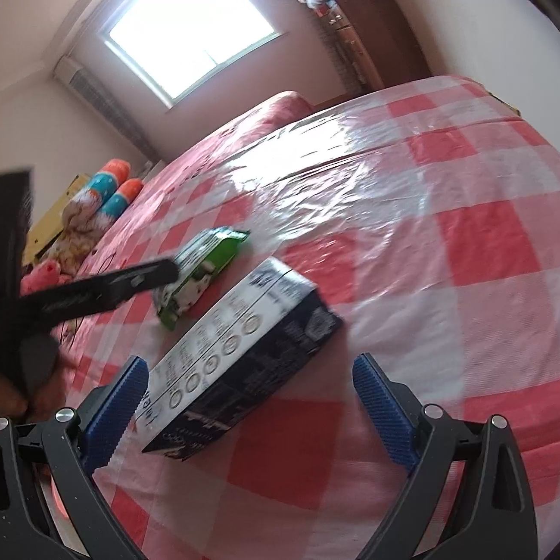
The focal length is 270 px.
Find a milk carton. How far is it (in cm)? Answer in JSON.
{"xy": [238, 358], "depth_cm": 11.7}
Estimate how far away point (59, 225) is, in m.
1.880
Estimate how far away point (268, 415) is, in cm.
13.2
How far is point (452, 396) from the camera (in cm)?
8.2
